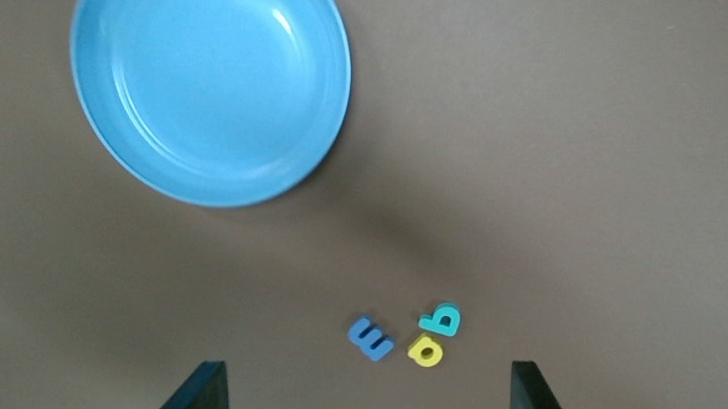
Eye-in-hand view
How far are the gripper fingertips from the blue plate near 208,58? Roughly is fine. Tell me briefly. Distance from the claw tips to the blue plate near 208,58 is estimated at 28 centimeters.
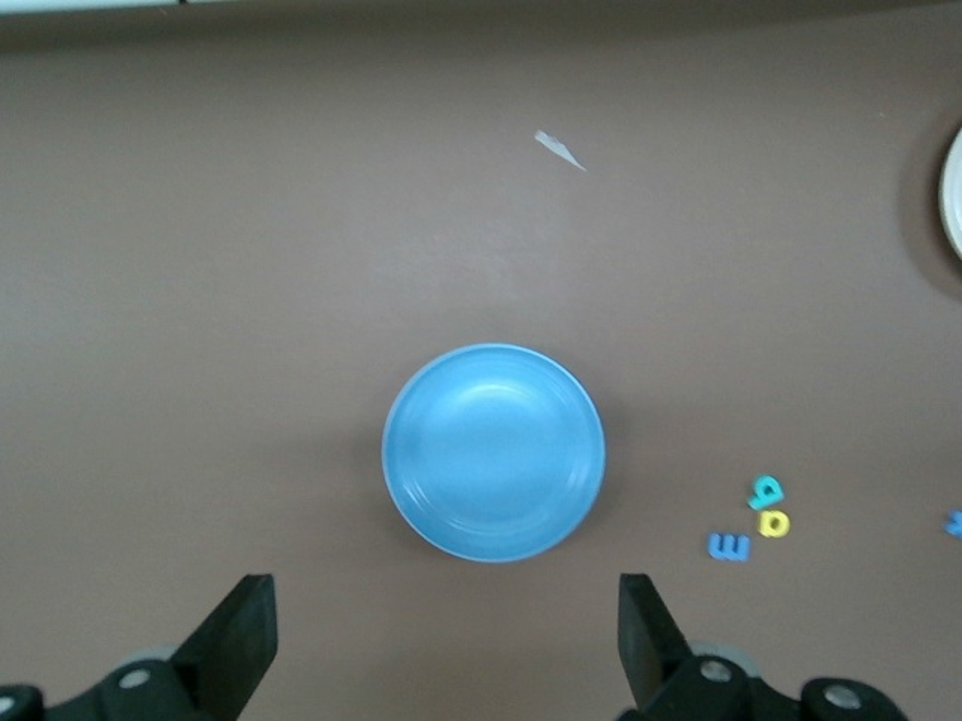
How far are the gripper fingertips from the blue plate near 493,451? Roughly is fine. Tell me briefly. Distance from the claw tips to the blue plate near 493,451 is estimated at 37 centimeters.
